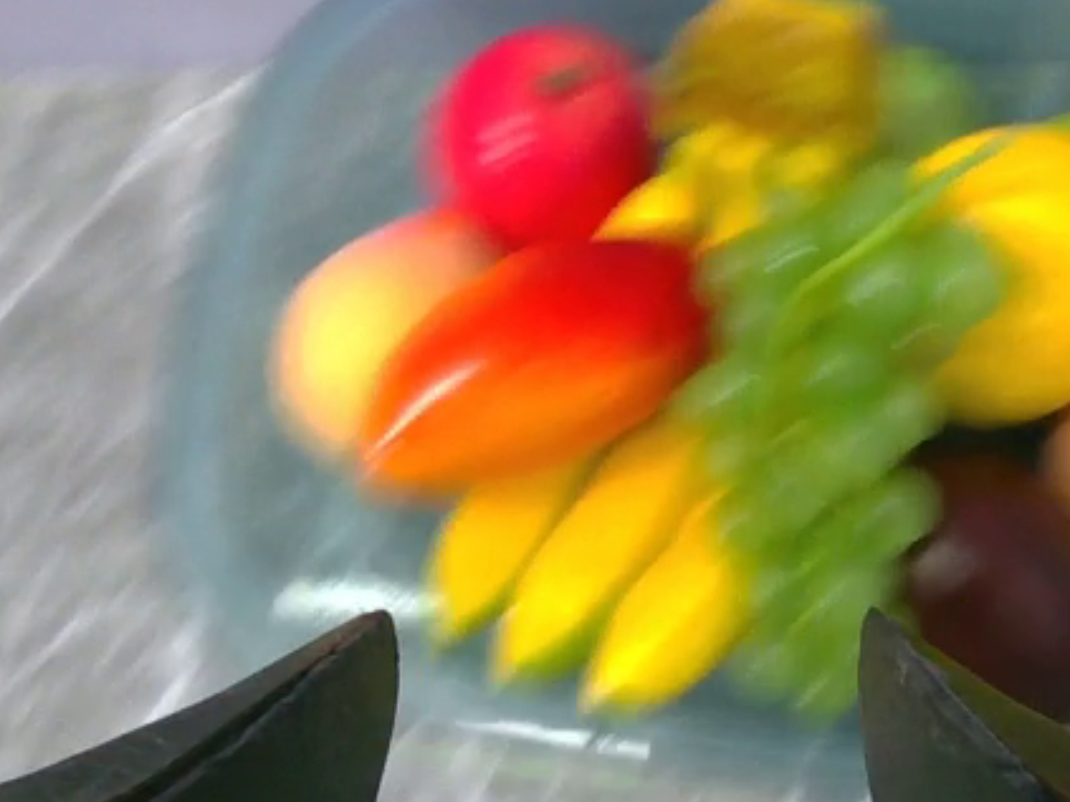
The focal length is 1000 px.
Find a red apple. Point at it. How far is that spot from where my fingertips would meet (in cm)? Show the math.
Where the fingertips would meet: pixel (622, 640), depth ≈ 14.9 cm
Red apple: pixel (540, 130), depth ≈ 30.4 cm
Ahead = object depth - fingertip depth = 30.4 - 14.9 = 15.5 cm
Right of the fingertips ≈ -3.1 cm
Down from the fingertips ≈ -13.7 cm
Distance = sqrt(ahead^2 + right^2 + down^2) = sqrt(15.5^2 + (-3.1)^2 + (-13.7)^2) = 20.9 cm
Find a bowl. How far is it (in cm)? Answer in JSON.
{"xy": [233, 292], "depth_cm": 31.3}
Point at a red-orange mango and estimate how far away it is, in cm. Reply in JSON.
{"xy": [524, 360], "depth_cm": 24.8}
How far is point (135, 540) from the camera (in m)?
0.397
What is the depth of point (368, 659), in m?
0.134
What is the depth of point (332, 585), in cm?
37.7
